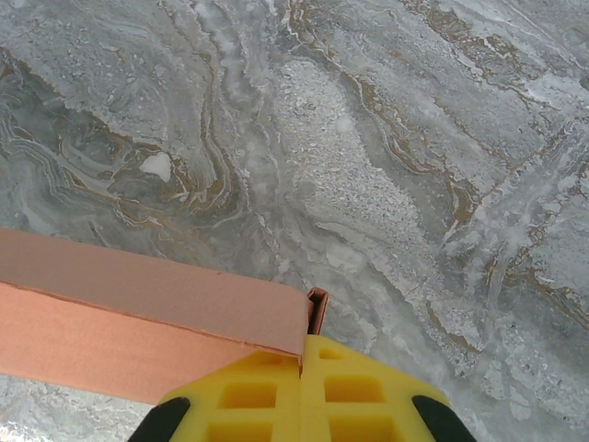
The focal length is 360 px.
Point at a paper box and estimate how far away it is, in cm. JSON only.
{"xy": [98, 319], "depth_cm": 10.3}
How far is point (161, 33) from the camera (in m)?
0.266
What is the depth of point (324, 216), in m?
0.227
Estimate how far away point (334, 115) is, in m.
0.250
